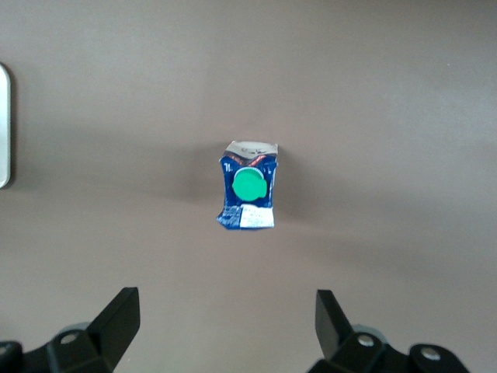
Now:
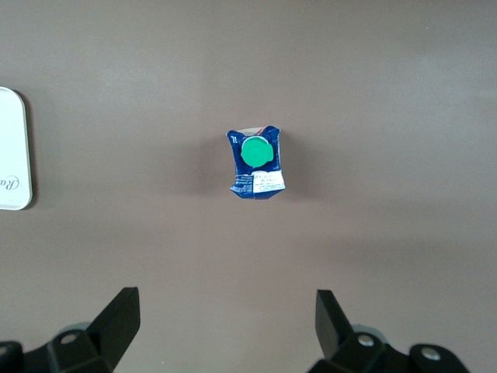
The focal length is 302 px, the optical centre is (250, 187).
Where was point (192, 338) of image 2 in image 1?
[162, 340]
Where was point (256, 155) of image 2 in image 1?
[248, 188]
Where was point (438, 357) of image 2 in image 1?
on the gripper
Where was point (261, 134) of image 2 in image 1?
[257, 165]
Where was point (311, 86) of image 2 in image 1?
[319, 106]
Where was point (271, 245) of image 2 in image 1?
[254, 261]
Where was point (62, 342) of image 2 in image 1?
on the gripper
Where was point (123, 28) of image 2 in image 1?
[127, 13]
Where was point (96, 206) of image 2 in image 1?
[77, 197]
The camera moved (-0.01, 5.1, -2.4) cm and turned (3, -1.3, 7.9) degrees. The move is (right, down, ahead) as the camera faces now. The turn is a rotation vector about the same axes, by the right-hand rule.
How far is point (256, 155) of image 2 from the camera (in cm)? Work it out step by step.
Match in image 1: (248, 188)
Lens distortion: small
With the camera's turn undone = (248, 188) rotated by (-3, 1.3, -7.9) degrees = (256, 204)
Parallax in y = 204 - 155 = 49 px
Pixels from centre = 204 - 187 = 17 px
Depth = (focal length * move down - pixels from centre * move ahead) / parallax = (302 * 5.1 - 17 * (-2.4)) / 49 = (1540.2 - (-40.8)) / 49 = 1581 / 49 = 32.3 cm
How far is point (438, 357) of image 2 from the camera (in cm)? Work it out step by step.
Match in image 1: it moves with the camera, so can't triangulate
Depth ≈ 9.3 cm
